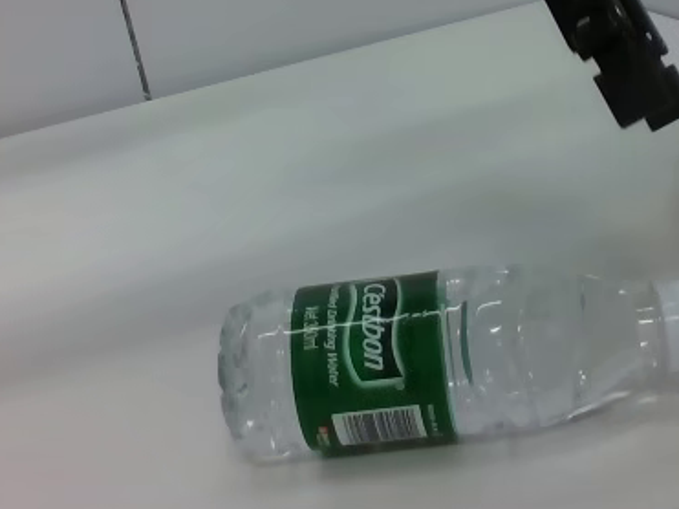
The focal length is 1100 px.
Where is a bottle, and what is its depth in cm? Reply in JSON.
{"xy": [344, 368], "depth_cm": 39.2}
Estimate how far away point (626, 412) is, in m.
0.418
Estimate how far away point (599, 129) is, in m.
0.698
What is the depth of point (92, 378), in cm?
50.5
